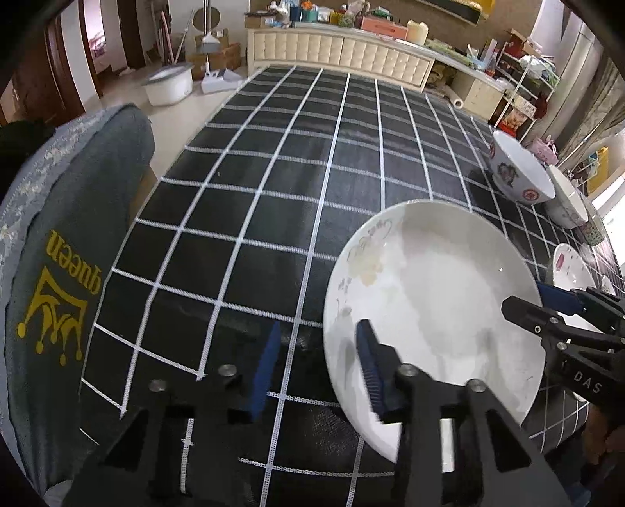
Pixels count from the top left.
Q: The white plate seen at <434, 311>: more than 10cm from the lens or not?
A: Yes.
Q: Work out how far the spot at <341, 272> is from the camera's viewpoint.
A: 12.6cm.
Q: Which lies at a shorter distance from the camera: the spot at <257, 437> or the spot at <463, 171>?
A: The spot at <257, 437>.
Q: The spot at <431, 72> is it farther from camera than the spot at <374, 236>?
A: Yes.
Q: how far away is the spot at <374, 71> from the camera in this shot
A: 111.1cm.
